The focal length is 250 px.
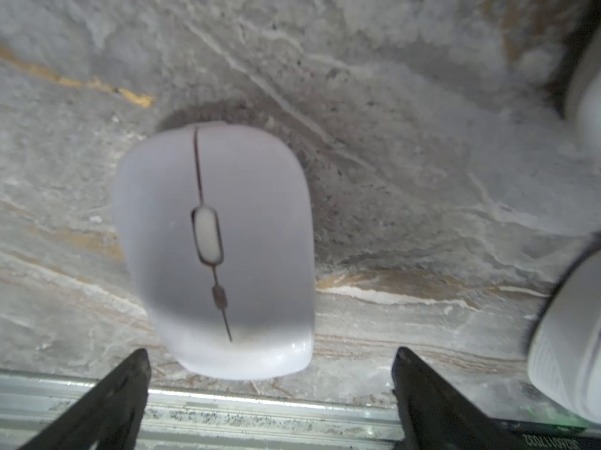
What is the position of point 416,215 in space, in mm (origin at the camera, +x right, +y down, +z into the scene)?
(42, -4, 98)

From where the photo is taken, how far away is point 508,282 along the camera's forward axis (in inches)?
4.79

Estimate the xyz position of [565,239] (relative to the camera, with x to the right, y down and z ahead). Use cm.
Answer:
(10.3, 0.5, 11.1)

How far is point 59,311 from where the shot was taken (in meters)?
0.106

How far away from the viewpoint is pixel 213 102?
7.0 centimetres

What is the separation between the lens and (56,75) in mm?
61

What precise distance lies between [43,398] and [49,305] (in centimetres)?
9.0

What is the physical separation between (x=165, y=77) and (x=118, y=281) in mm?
81

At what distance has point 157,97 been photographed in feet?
0.221

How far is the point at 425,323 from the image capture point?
0.133 meters

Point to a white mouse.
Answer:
[217,249]

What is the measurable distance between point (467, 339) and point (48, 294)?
204mm

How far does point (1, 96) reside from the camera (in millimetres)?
62

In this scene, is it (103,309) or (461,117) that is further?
(103,309)

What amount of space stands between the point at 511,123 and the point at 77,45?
12.5 centimetres

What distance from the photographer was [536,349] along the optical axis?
14.8 cm

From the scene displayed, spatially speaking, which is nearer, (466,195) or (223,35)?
(223,35)

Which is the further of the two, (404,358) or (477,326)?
(477,326)
